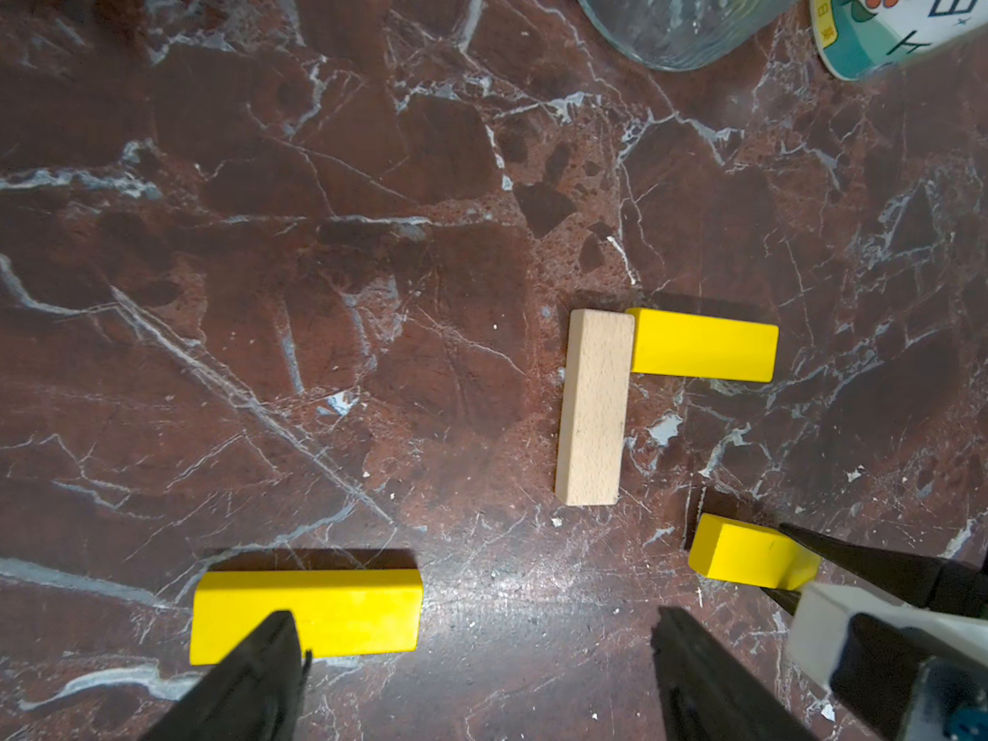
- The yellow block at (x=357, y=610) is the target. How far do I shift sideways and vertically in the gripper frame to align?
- Left 5.2 cm, down 7.6 cm.
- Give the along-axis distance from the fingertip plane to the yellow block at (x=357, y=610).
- 6.3 cm.
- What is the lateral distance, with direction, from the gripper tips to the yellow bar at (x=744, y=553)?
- Right 14.6 cm.
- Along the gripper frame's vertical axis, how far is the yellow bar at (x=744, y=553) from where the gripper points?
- Down 9.5 cm.
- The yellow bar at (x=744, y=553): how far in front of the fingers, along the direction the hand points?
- 11.0 cm.
